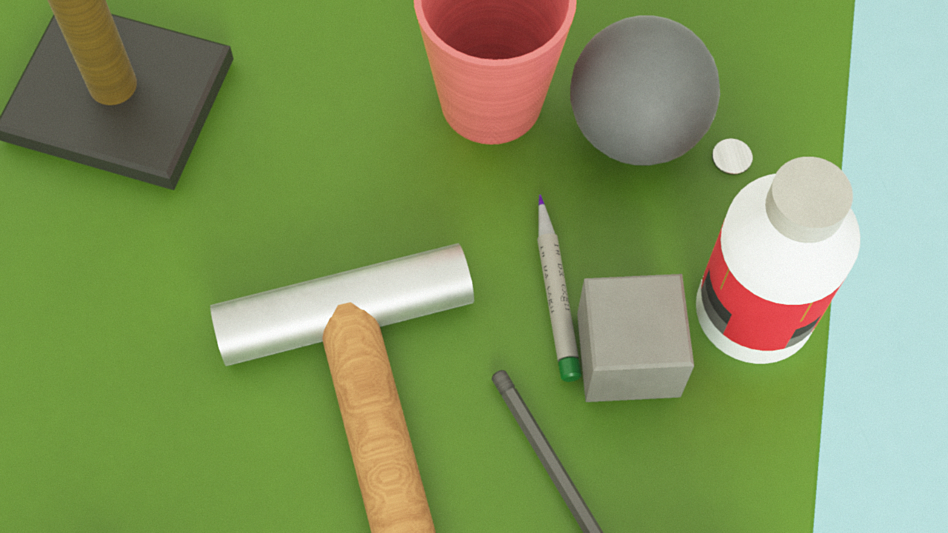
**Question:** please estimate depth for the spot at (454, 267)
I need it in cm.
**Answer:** 59.7 centimeters

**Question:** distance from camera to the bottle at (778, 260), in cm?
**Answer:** 53.3 centimeters

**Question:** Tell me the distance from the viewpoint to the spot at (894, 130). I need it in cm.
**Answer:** 145.9 centimeters

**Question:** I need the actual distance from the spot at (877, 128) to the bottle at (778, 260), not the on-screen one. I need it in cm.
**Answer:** 98.7 centimeters

